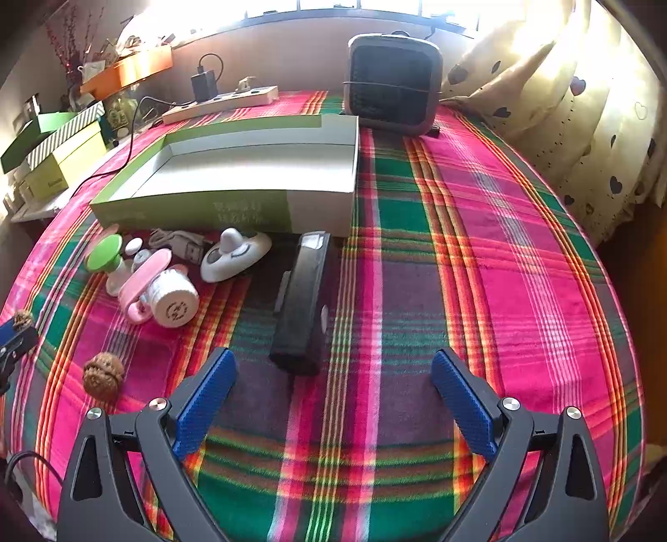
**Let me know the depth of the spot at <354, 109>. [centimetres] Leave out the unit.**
26

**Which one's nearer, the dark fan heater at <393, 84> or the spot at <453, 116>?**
dark fan heater at <393, 84>

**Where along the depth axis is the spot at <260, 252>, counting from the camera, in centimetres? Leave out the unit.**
13

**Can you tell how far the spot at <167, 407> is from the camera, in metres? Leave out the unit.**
0.06

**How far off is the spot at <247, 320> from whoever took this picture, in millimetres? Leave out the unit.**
129

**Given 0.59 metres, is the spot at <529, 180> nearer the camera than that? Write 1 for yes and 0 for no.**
1

